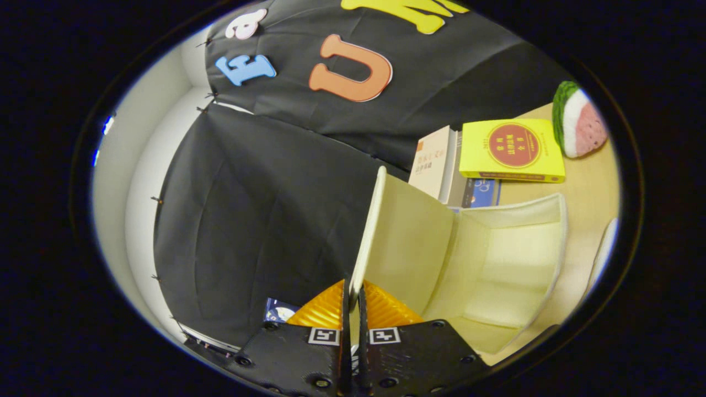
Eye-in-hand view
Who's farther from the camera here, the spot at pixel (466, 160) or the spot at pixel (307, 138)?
the spot at pixel (307, 138)

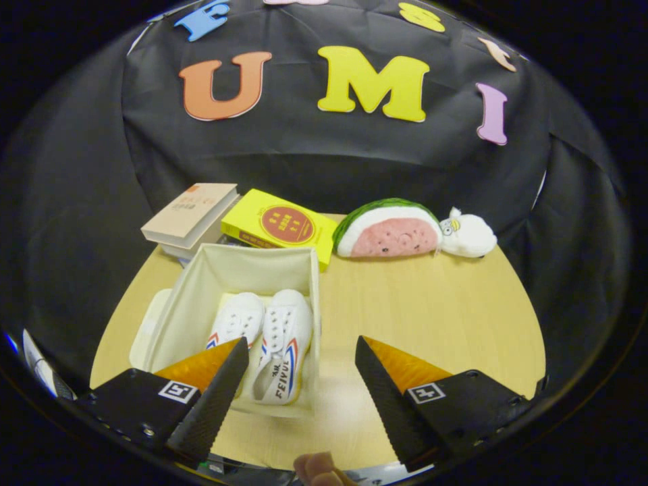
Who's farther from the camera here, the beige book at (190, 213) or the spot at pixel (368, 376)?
the beige book at (190, 213)

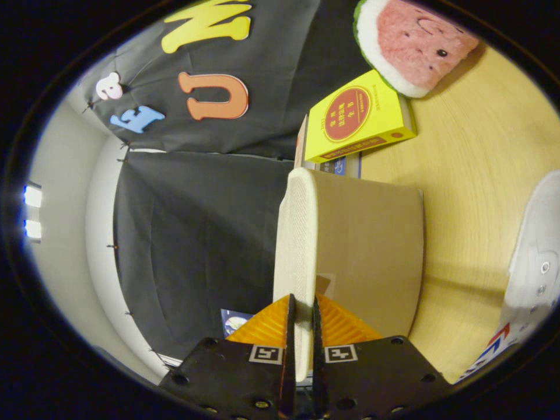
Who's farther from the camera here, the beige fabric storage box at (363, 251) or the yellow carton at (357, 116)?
the yellow carton

